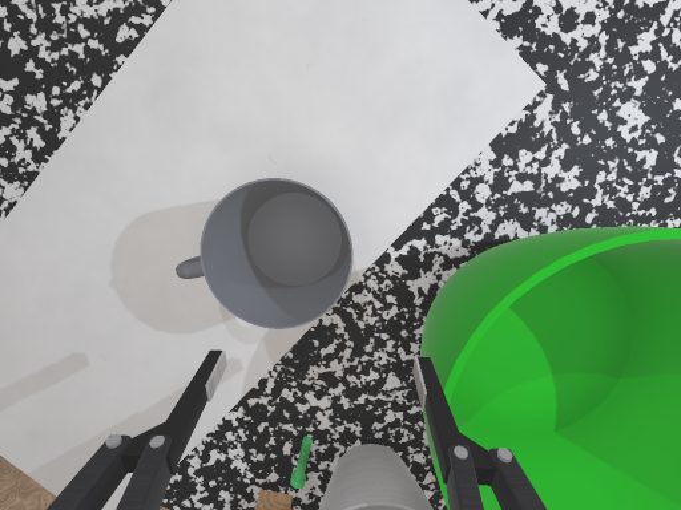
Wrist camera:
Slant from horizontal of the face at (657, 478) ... 81 deg
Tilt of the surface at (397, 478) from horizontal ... 76 deg
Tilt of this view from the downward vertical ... 10 deg
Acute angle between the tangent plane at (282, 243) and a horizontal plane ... 0 deg
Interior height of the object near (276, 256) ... 7.2 cm
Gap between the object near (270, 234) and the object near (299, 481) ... 12.6 cm
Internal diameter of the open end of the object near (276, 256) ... 8.3 cm
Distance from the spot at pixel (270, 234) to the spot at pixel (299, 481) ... 20.7 cm
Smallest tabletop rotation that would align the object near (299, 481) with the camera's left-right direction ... 77 deg
